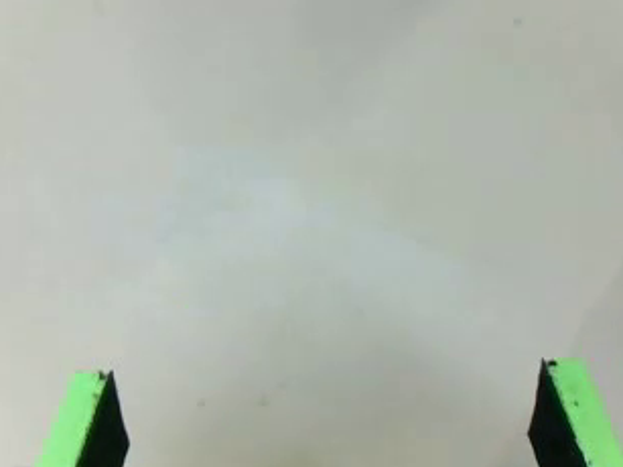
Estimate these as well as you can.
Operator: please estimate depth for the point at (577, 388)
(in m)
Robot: approx. 0.12m
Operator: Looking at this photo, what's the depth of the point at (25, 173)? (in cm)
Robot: approx. 32cm
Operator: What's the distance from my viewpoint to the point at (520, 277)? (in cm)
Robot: approx. 32cm
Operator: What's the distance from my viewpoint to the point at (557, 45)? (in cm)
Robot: approx. 34cm
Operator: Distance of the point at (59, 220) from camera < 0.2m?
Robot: no
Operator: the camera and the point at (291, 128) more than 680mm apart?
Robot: no
